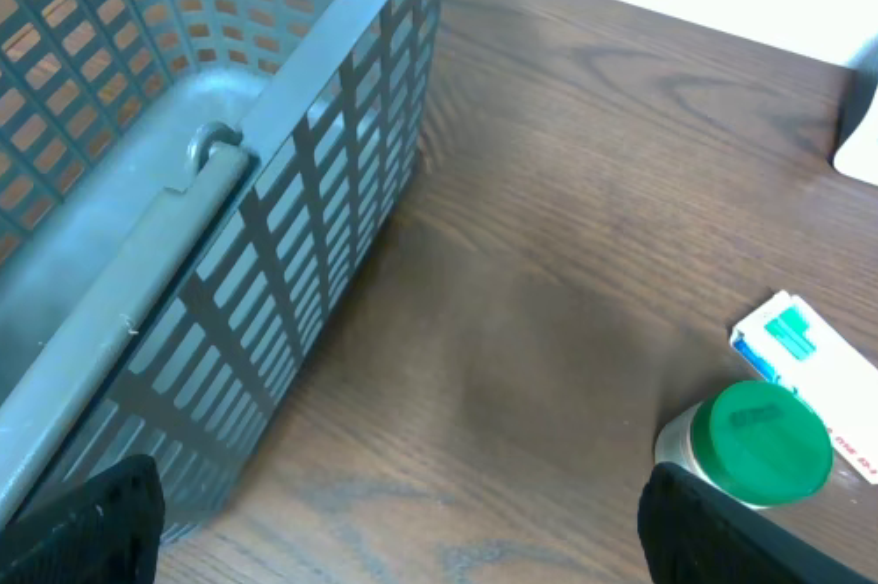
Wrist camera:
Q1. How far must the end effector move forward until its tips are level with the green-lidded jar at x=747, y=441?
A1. roughly 0.170 meters

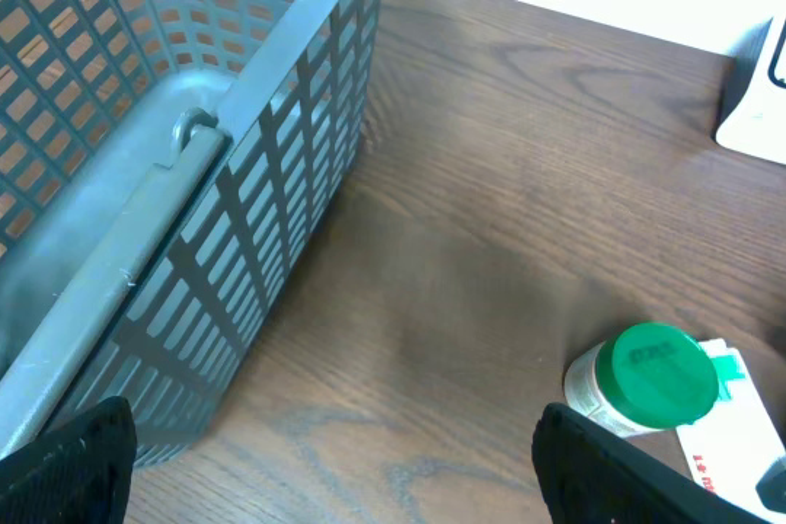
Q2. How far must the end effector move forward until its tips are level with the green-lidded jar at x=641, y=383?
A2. roughly 0.163 meters

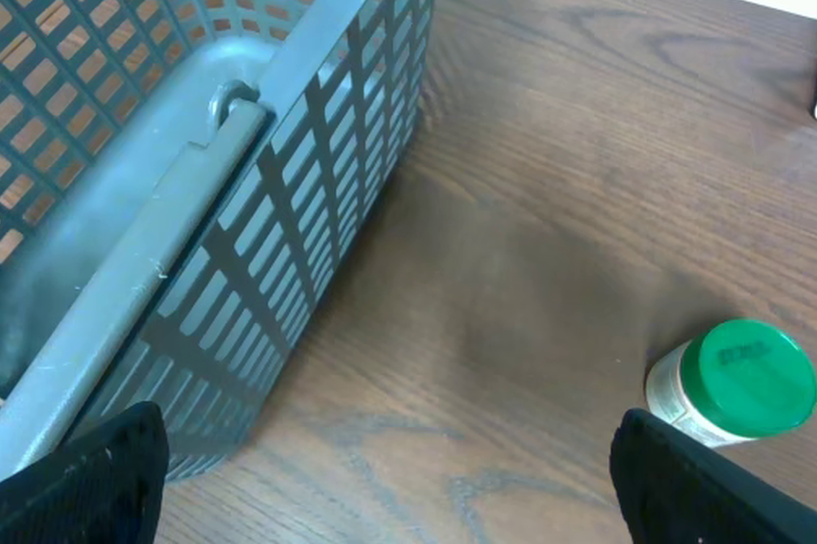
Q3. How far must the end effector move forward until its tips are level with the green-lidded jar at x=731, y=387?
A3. roughly 0.163 meters

